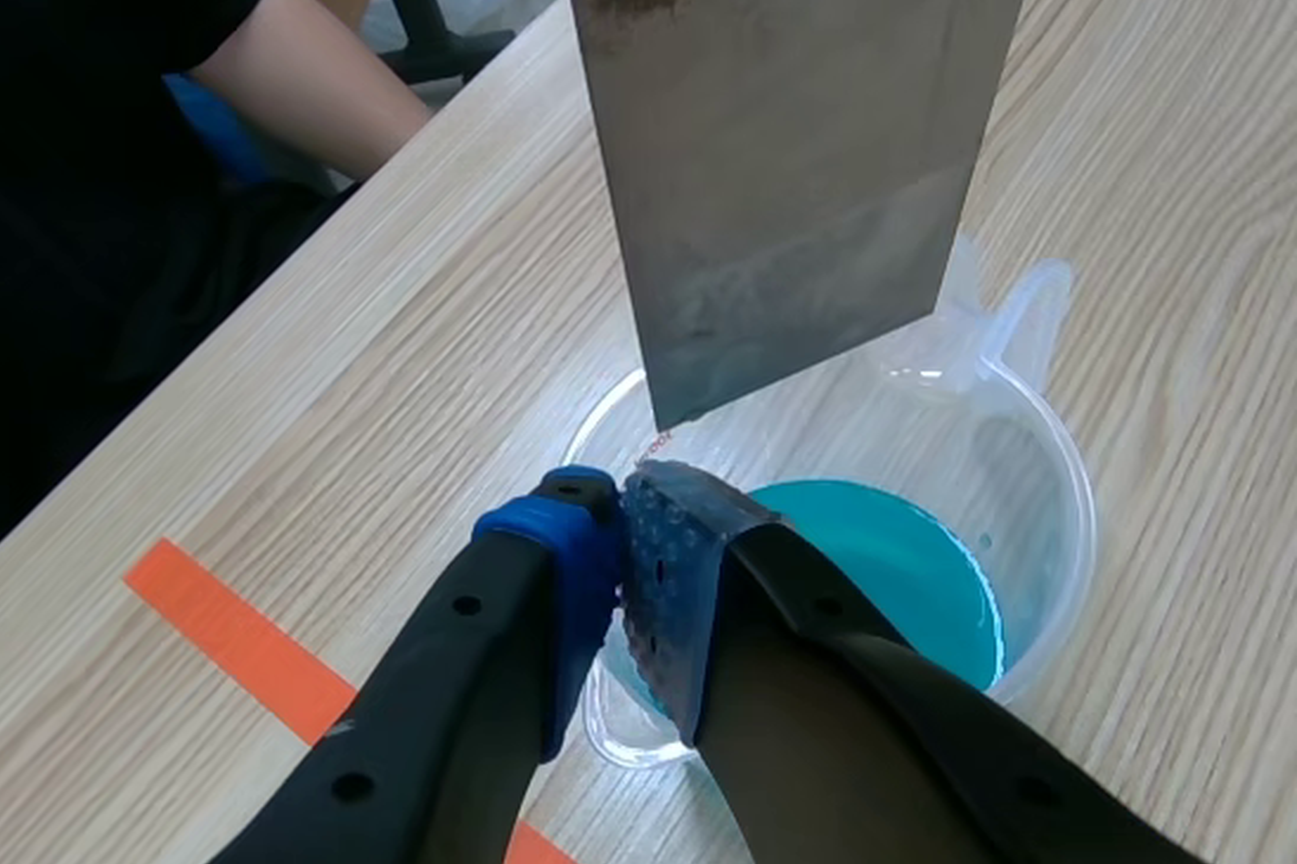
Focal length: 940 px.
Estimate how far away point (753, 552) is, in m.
0.097
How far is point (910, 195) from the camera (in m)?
0.106
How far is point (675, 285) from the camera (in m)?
0.106
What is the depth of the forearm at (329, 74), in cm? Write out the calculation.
Actual size ≈ 8.7 cm
Edge pixels: (277, 134), (360, 40)
Apparent size = √((360 − 277)² + (134 − 40)²) = 125 px
Distance from the camera = focal length × actual size ÷ apparent size = 940 × 8.7 ÷ 125 = 65.4 cm
